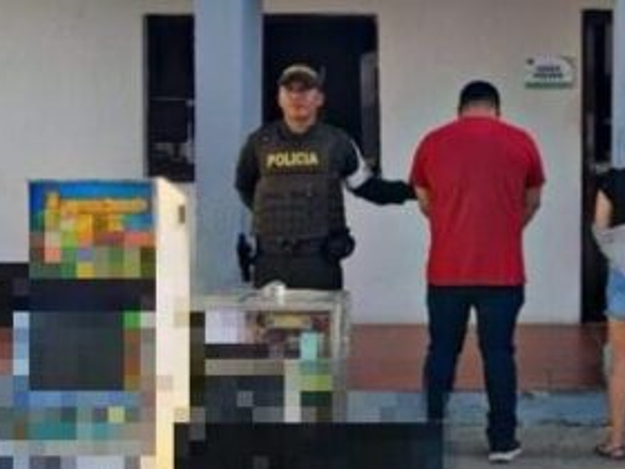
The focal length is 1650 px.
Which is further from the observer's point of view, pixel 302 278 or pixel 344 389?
pixel 302 278

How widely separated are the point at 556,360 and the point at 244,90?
2569mm

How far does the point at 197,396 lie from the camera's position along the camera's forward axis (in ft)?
17.1

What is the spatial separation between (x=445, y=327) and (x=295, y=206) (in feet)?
3.18

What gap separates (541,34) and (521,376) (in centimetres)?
309

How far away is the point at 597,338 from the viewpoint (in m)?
11.0

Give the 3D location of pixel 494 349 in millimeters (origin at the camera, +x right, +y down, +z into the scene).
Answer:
(879, 559, 7963)

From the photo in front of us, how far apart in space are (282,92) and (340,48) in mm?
4238

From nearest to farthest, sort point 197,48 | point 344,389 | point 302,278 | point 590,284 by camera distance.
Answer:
point 344,389
point 302,278
point 197,48
point 590,284

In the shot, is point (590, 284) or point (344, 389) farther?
point (590, 284)

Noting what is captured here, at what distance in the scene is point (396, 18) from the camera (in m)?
11.9

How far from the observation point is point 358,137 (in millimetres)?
12008

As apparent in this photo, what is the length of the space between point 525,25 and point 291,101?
436cm

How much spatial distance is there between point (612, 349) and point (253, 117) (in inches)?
104

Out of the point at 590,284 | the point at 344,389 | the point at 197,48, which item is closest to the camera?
the point at 344,389

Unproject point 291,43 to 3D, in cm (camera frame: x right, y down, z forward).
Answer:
(-14, -137, 1201)

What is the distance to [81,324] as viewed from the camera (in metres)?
5.19

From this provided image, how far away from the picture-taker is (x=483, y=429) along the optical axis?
8987mm

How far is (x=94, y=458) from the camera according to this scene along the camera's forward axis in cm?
516

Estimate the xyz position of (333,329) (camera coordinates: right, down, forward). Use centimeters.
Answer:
(7, 33, 571)

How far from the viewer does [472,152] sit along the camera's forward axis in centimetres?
788

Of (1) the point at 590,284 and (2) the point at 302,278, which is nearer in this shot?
(2) the point at 302,278

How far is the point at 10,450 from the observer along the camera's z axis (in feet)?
17.3
